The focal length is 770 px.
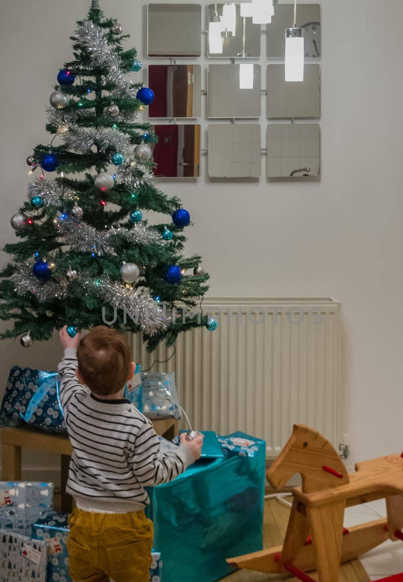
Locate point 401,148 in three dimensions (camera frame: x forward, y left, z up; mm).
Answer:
(3419, -883, 629)

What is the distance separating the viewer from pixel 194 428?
3397 millimetres

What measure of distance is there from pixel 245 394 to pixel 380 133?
4.24 feet

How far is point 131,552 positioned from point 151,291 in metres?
0.98

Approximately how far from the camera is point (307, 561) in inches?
106

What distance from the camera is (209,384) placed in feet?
11.0

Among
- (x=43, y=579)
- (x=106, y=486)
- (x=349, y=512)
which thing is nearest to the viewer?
(x=106, y=486)

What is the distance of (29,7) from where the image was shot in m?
3.28

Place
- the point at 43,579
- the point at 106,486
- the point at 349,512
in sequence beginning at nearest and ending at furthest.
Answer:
the point at 106,486 → the point at 43,579 → the point at 349,512

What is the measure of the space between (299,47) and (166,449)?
1249 mm

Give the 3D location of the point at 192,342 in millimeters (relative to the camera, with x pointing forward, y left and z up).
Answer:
(3343, 40, -222)

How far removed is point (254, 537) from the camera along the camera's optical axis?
279 cm

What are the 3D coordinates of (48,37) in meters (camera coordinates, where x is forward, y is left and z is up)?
(3.29, 0.65, 1.07)

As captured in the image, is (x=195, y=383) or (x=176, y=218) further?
(x=195, y=383)

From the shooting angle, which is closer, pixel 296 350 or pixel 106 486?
pixel 106 486

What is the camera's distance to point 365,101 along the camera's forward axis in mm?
3392

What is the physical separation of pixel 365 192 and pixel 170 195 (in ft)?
2.84

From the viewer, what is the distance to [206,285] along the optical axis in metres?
3.29

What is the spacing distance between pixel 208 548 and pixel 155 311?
82cm

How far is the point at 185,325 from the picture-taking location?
2879mm

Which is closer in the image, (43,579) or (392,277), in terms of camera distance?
(43,579)

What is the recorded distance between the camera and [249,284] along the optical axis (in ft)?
11.3

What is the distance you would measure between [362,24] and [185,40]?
30.4 inches
